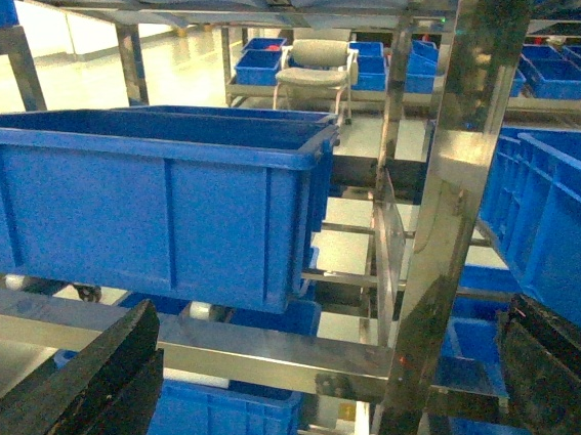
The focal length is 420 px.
**Question:** Which is the closer of the two, the spot at (504, 258) or the shelf seen at (267, 350)? Use a full sentence.
**Answer:** Out of the spot at (504, 258) and the shelf seen at (267, 350), closest to the camera is the shelf seen at (267, 350).

**Question:** Depth estimate for the spot at (97, 417), please. I need it in centimetres. Use a full sentence.
**Answer:** The spot at (97, 417) has a depth from the camera of 7.4 centimetres.

**Question:** Estimate the distance from the camera to the spot at (151, 374). I need it in centimetres. Use a full sentence.
**Answer:** Along the camera's viewing axis, the spot at (151, 374) is 9.5 centimetres out.

**Question:** Checking: how far is the spot at (137, 205) from the shelf seen at (267, 350) (centimetres)? Use a full sentence.
**Answer:** Taking depth into account, the spot at (137, 205) and the shelf seen at (267, 350) are 19.5 centimetres apart.

